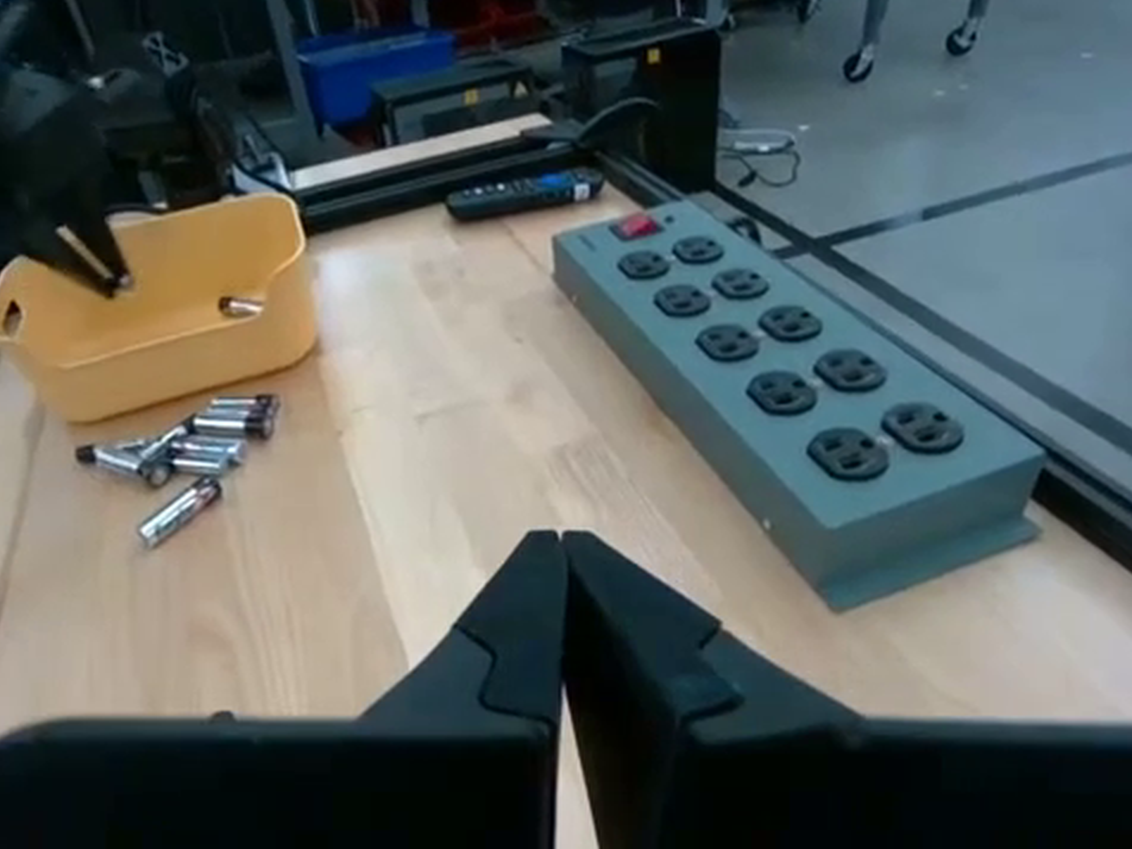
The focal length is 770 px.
### Estimate how far from the lens the grey power strip is.
a: 173 mm
b: 377 mm
b

### Set the gripper width for the grey power strip: how wide is it?
a: 241 mm
b: 517 mm
c: 112 mm
d: 1109 mm
c

